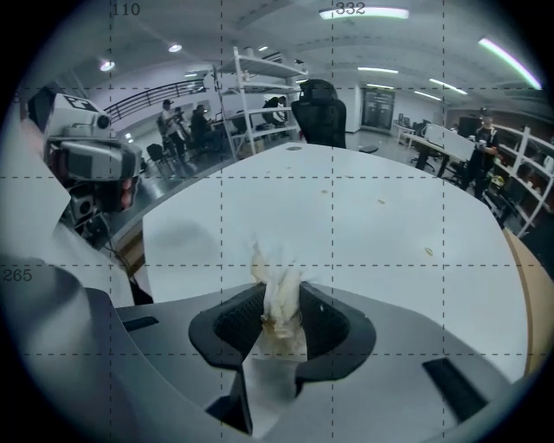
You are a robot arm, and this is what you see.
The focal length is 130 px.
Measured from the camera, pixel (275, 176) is 11.2 inches away.
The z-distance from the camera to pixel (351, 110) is 162.0 inches.
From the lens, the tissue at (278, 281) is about 4.3 inches away.
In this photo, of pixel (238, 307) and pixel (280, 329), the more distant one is pixel (280, 329).
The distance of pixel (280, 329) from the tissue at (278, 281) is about 1.6 inches.
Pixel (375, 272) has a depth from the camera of 4.4 inches.
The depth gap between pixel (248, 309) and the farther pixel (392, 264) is 1.4 inches.
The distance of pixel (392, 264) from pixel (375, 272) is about 1.0 inches.
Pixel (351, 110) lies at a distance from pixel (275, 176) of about 258.7 inches.
